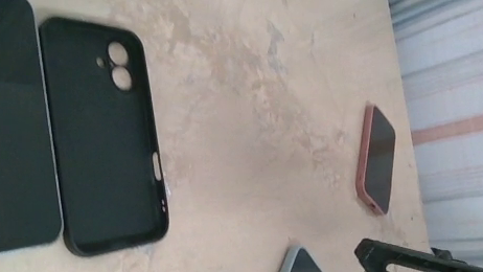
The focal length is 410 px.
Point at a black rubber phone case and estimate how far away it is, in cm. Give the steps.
Location: (104, 127)
Endpoints: (91, 23), (119, 248)
Size in the image = sqrt((119 - 91)**2 + (248 - 23)**2) = 227 px
Real size ~ 15.1 cm
Depth = focal length * real size / size in the image = 410 * 15.1 / 227 = 27.3 cm
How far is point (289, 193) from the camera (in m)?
0.412
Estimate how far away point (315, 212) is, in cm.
44.0
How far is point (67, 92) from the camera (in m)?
0.253
